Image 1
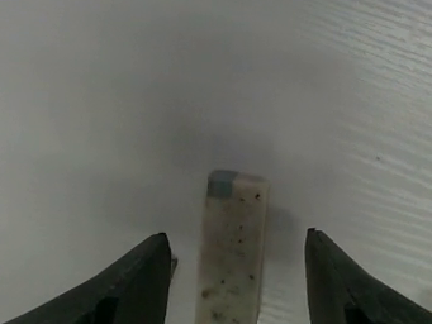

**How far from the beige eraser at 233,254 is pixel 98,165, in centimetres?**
5.3 cm

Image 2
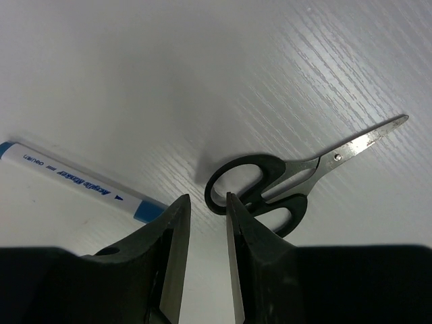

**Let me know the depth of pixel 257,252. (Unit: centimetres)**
6.9 cm

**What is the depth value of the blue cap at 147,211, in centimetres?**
16.5 cm

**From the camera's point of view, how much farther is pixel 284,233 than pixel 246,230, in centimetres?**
7.4 cm

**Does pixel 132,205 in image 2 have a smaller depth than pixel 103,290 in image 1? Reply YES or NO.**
NO

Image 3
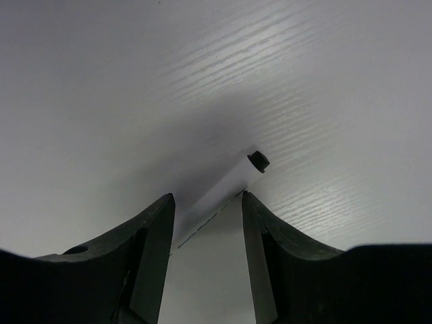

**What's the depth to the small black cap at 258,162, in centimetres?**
15.0 cm

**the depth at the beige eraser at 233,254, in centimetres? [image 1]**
15.4 cm

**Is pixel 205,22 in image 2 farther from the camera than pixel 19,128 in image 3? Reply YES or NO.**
NO

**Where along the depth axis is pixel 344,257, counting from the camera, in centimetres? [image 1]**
11.5 cm

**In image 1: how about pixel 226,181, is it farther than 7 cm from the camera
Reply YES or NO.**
YES

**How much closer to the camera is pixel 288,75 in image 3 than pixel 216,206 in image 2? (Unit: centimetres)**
2.2 cm

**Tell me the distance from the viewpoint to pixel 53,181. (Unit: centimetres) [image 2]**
15.9 cm

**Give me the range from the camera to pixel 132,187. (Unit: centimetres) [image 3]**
15.8 cm

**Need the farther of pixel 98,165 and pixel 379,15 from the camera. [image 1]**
pixel 98,165

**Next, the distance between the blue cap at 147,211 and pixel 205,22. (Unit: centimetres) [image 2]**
11.1 cm

